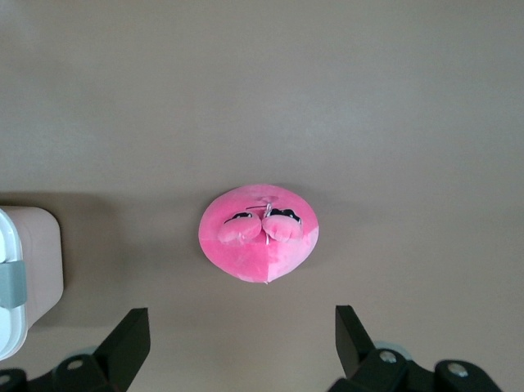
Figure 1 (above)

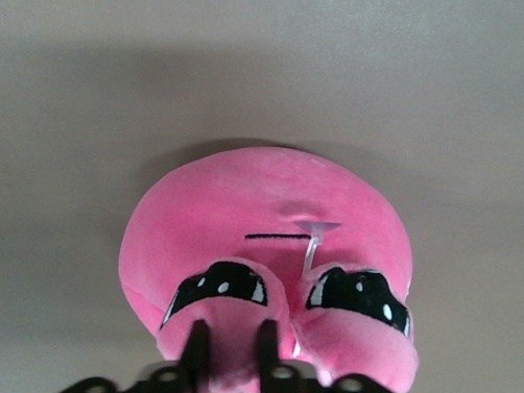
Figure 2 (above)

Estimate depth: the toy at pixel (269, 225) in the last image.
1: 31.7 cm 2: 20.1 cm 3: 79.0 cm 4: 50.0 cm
2
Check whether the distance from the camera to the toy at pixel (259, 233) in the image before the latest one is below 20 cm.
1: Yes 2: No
2
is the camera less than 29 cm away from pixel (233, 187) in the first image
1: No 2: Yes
1
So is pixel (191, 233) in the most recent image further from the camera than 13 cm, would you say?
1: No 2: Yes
2
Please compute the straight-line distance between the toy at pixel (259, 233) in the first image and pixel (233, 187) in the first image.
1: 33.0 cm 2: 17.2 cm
2
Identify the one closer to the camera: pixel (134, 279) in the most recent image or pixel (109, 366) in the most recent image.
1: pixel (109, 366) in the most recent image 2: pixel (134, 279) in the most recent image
2
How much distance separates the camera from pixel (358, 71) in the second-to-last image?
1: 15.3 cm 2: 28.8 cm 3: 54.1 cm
3
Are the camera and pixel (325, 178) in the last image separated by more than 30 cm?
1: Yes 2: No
2
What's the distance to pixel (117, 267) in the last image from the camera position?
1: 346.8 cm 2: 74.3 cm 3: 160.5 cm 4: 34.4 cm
4
